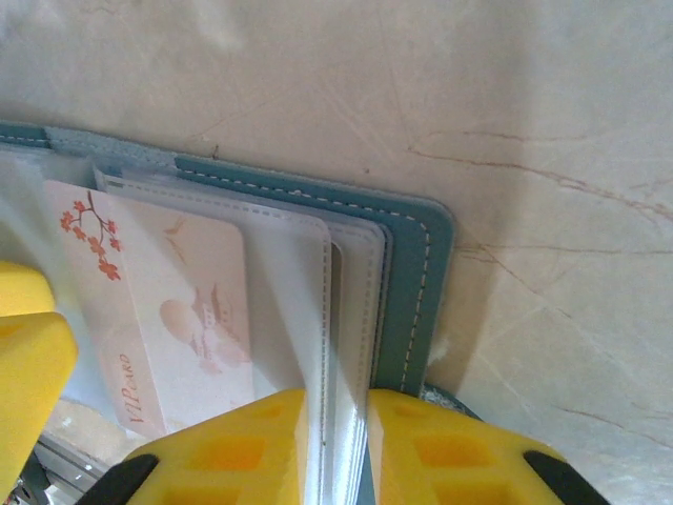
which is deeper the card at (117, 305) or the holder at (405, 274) The card
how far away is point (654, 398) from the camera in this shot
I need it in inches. ~2.7 inches
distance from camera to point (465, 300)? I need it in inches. ~3.0 inches
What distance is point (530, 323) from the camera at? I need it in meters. ~0.072 meters
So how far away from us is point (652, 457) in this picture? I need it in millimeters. ~74 millimeters
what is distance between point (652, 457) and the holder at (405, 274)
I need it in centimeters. ~5.5 centimeters
